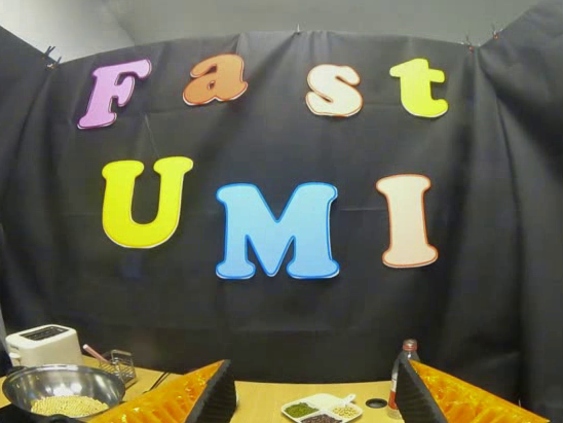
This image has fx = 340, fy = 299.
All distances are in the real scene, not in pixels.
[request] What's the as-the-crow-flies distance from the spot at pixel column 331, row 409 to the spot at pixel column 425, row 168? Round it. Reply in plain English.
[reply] I'd say 82 centimeters.
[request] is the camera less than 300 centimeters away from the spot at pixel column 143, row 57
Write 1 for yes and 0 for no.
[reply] 1
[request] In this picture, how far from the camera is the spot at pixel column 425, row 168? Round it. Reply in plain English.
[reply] Its depth is about 94 centimeters.
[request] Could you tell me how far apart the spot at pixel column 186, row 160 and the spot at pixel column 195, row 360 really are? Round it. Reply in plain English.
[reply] Approximately 72 centimeters.
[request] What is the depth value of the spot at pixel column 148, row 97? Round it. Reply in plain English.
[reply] About 109 centimeters.
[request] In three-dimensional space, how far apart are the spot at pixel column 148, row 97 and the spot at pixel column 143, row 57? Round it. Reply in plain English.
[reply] That's roughly 27 centimeters.
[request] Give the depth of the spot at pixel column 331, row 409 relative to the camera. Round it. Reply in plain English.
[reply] Around 63 centimeters.
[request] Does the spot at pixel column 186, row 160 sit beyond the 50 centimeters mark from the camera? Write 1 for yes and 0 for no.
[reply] 1
